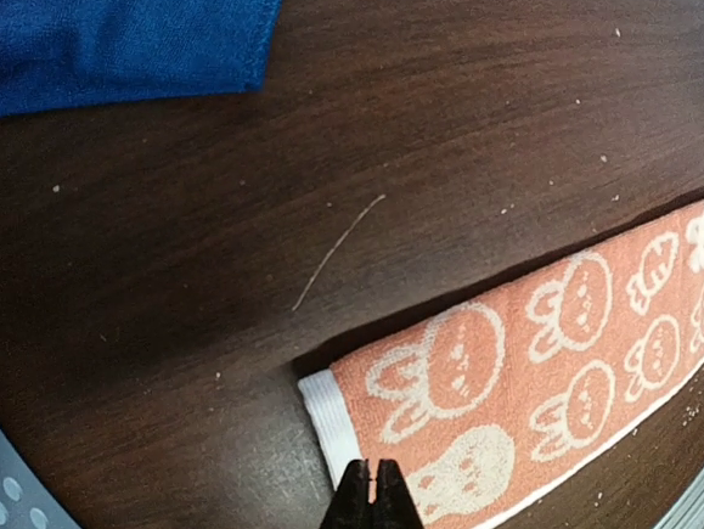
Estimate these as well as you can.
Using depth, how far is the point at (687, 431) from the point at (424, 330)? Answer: 0.300 meters.
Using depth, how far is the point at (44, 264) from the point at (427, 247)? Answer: 0.148 meters.
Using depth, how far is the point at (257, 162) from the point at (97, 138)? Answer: 0.060 meters.
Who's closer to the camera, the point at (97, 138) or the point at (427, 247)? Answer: The point at (97, 138).
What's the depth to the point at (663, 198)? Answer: 0.211 meters.
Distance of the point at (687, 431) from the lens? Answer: 0.250 meters.
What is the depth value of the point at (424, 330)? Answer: 0.158 meters.
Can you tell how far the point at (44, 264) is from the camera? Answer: 0.119 meters.
